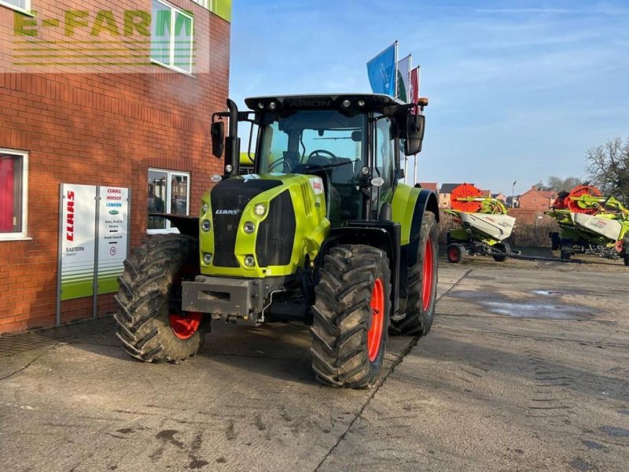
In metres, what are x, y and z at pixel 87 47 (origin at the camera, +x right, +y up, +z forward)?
(-3.04, 2.53, 7.51)

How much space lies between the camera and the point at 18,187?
668 centimetres

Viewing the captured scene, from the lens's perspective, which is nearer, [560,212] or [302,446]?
[302,446]

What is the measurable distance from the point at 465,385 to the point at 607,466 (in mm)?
1610

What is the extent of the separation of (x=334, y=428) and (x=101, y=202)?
17.1ft

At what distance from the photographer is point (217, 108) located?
10.2 metres

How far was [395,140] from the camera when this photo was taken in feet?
21.0

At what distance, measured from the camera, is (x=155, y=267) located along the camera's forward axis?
4.98 m

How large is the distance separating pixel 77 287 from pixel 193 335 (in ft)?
9.14

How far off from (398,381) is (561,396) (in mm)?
1370

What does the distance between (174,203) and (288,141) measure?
12.7 feet

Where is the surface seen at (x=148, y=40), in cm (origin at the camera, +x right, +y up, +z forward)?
(-256, 302, 866)

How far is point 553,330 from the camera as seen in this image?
25.1 feet

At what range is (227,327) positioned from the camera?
7098 millimetres

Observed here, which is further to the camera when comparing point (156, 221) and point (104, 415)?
point (156, 221)

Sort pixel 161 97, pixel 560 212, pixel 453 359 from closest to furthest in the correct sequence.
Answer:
1. pixel 453 359
2. pixel 161 97
3. pixel 560 212

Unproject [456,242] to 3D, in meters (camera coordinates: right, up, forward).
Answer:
(4.93, -0.23, 19.44)

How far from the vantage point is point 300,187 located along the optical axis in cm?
502

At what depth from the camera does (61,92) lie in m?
7.11

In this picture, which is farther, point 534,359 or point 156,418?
point 534,359

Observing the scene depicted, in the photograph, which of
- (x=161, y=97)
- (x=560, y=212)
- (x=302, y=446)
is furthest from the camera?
(x=560, y=212)

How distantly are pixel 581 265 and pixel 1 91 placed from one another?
17.2 meters

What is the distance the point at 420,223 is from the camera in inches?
248
